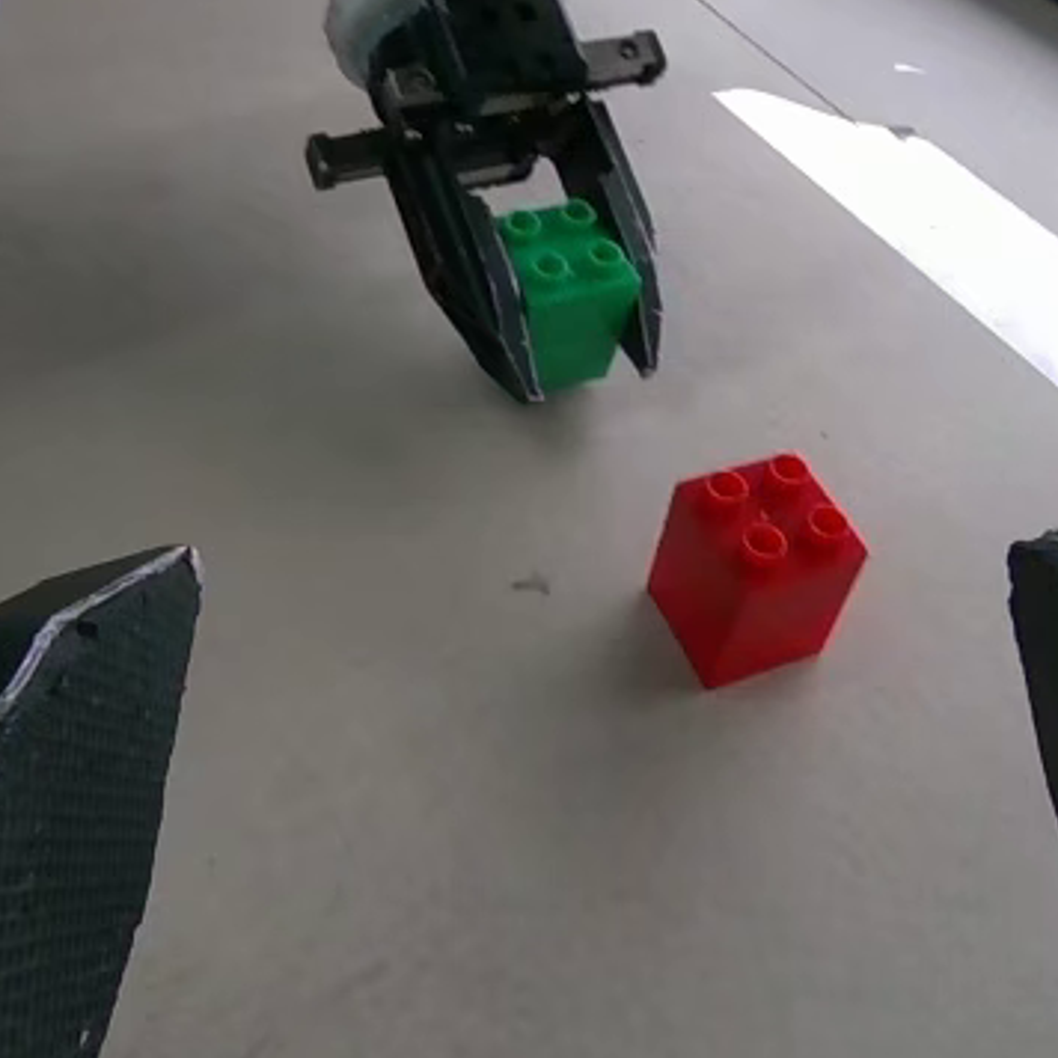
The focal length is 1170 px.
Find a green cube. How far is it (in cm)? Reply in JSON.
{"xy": [575, 295], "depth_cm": 26.8}
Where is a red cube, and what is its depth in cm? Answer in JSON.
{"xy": [759, 566], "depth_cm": 21.7}
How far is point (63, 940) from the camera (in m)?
0.07
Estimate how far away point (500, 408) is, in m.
0.29
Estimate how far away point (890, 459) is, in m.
0.29
